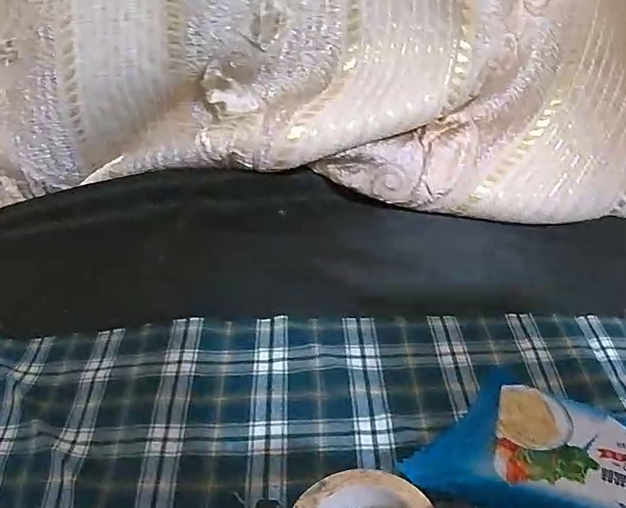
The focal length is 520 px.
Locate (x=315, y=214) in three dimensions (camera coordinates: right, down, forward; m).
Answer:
(0.001, -0.024, 0.308)

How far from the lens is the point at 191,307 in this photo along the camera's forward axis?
23.9 centimetres

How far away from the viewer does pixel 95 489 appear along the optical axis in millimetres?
158

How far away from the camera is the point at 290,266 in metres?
0.265

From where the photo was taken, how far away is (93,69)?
0.281 m

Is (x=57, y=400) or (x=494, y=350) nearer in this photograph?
(x=57, y=400)

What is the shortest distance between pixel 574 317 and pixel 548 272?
38mm

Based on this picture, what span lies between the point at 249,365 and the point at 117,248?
0.415ft

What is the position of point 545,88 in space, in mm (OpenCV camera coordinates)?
(147, -117, 307)

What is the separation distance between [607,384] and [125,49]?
30.7cm

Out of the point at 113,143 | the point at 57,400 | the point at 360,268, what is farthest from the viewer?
the point at 113,143

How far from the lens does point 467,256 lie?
0.274 metres

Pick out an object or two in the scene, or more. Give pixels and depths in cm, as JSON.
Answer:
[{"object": "cream curtain", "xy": [360, 23], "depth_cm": 29.7}, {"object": "dark table", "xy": [276, 258], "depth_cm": 27.1}, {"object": "blue noodle packet", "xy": [570, 494], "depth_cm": 13.0}]

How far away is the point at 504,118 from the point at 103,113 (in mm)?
251

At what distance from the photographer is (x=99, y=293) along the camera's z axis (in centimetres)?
25.2

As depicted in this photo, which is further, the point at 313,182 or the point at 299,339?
the point at 313,182

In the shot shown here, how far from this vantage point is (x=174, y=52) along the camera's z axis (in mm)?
281

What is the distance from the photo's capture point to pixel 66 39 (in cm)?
26.9
